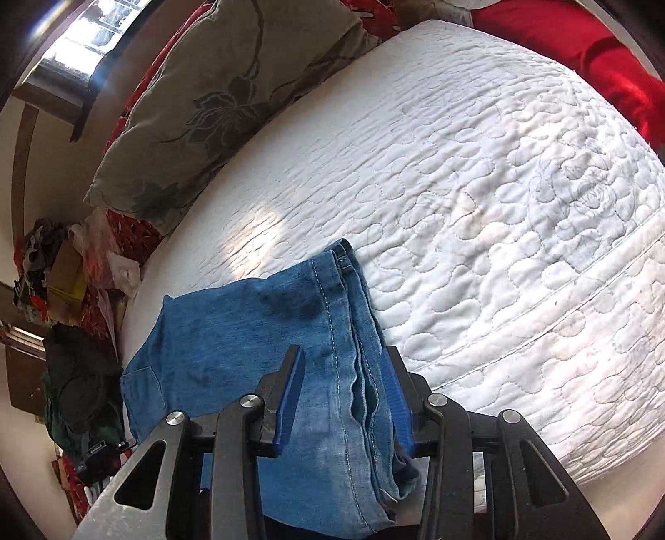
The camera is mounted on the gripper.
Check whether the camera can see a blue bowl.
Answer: no
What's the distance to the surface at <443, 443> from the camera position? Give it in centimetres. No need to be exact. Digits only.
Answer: 5
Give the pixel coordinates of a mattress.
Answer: <499, 187>
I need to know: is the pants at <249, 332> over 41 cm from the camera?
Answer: no
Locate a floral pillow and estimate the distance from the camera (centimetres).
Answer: <216, 95>, 32 cm
